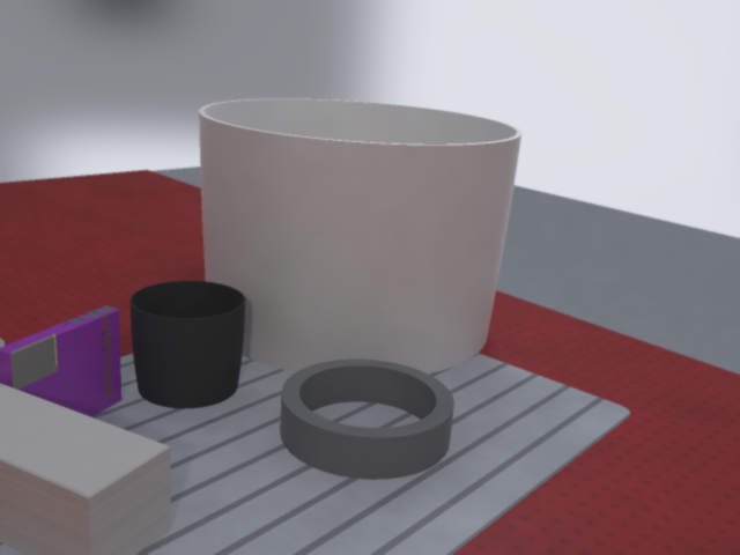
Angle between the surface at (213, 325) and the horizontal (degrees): 90
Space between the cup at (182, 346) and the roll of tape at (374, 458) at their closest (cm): 3.7
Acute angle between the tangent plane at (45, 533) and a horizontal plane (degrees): 90
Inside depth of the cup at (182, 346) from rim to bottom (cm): 5.4
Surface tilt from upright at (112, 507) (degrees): 0
